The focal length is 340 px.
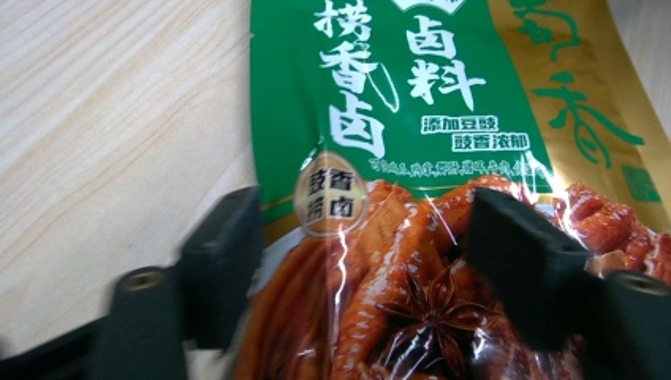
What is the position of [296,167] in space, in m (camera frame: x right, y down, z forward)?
(-0.011, -0.007, 0.106)

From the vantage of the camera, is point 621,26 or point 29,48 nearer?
point 29,48

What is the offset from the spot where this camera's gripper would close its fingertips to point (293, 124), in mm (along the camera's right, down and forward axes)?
(-24, -28, 0)

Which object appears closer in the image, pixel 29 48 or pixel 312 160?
pixel 312 160

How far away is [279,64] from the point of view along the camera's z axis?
12.4cm

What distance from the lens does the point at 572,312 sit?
0.063 meters

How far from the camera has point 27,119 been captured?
0.119 metres

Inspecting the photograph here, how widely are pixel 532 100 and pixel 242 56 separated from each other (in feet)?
0.365

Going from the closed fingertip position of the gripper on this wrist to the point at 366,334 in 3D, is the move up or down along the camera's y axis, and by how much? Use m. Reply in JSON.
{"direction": "down", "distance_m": 0.028}

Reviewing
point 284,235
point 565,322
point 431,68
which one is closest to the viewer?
point 565,322

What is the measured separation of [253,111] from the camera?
0.119 m

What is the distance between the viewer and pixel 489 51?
0.133 metres

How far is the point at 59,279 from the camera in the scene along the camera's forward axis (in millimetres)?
99

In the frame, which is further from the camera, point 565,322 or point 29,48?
point 29,48

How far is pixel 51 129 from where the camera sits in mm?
118

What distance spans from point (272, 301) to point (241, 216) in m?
0.023

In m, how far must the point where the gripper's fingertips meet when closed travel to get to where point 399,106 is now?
0.037

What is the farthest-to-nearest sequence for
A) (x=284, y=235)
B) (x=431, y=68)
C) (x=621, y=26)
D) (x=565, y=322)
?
(x=621, y=26) → (x=431, y=68) → (x=284, y=235) → (x=565, y=322)

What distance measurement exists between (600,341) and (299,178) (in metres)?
0.078

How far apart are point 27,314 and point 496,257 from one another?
0.408 ft

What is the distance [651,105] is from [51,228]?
0.220 m

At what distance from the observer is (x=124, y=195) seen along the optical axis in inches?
4.34

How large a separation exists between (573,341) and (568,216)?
0.041 m

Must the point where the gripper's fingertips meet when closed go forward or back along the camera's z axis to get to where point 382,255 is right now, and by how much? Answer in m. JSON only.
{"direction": "back", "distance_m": 0.022}

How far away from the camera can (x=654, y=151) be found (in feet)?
0.405

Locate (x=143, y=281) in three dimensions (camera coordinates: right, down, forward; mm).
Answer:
(-34, 16, 61)

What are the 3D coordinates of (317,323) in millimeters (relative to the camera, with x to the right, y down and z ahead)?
(-4, 33, 84)
